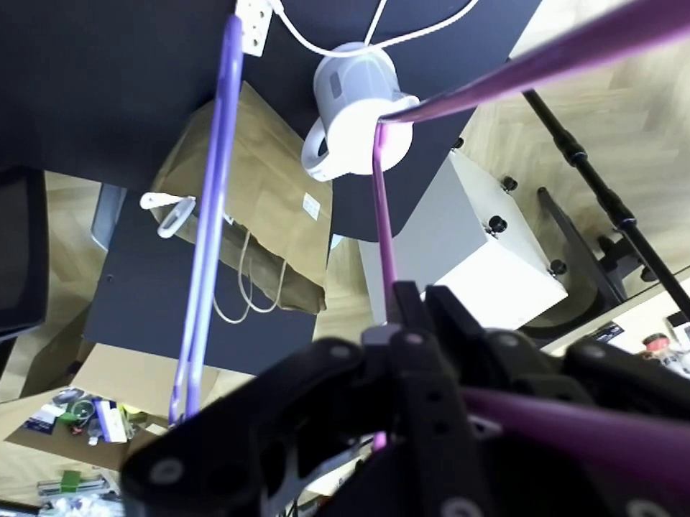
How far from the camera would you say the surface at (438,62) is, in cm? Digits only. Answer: 87.4
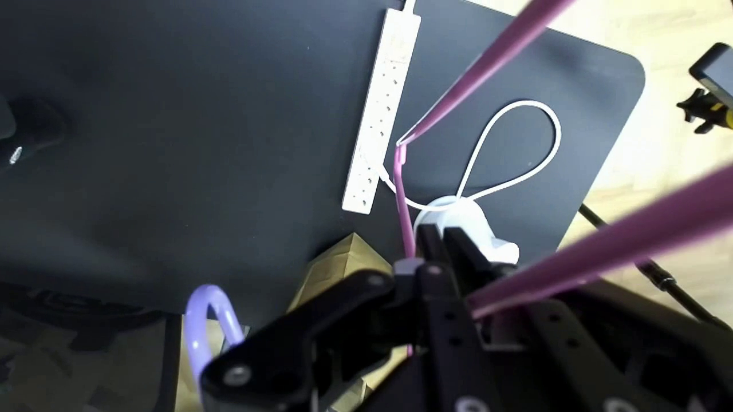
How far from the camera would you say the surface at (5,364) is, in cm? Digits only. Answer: 85.0
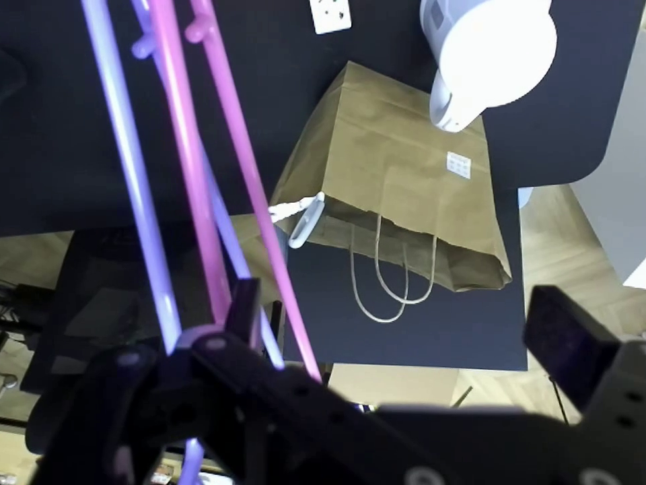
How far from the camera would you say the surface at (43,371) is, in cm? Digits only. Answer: 102.5
